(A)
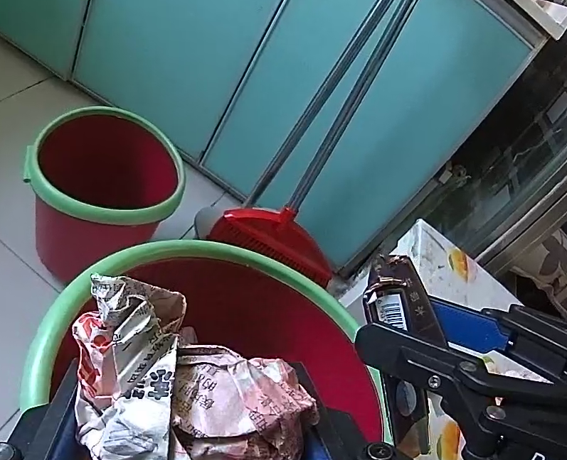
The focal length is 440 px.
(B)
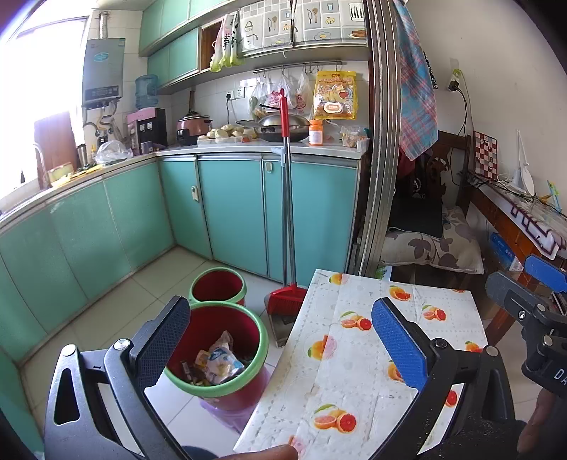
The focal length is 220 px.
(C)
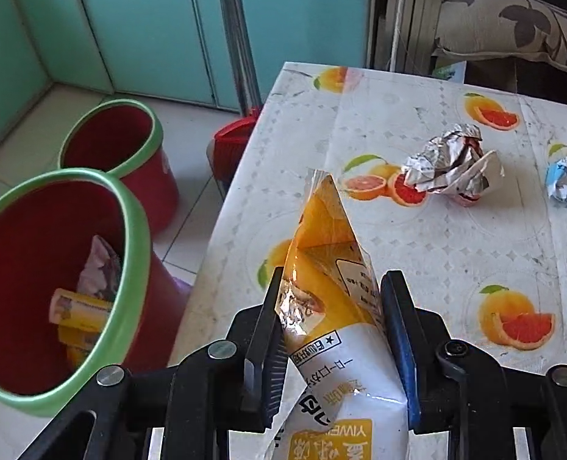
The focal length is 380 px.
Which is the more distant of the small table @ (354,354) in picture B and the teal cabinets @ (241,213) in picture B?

The teal cabinets.

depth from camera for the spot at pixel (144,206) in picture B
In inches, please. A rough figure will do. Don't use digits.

Fifty-one inches.

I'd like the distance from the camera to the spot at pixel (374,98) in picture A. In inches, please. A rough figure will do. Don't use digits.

Thirty-two inches.

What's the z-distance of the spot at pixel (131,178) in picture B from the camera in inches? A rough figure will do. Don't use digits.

Forty-five inches.

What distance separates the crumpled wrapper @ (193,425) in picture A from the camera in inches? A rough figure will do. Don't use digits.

Three inches.

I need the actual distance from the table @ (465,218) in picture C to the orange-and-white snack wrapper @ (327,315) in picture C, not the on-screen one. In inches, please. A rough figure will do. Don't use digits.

Eleven inches.

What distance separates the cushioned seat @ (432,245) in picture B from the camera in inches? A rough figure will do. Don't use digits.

Twenty-eight inches.

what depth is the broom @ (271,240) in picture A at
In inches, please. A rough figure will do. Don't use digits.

Thirty-two inches.

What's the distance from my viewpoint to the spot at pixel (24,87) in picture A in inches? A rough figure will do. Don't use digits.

Thirty-nine inches.

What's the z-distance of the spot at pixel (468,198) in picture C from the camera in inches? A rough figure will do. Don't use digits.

Twelve inches.

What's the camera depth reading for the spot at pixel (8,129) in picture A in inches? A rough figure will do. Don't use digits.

Thirty-four inches.

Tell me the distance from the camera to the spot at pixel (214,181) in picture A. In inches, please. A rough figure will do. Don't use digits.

Forty-two inches.

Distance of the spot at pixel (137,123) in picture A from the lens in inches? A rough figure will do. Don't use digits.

Twenty-eight inches.

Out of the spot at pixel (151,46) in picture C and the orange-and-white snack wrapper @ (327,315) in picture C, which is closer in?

The orange-and-white snack wrapper @ (327,315) in picture C.

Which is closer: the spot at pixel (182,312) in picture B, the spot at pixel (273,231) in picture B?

The spot at pixel (182,312) in picture B.

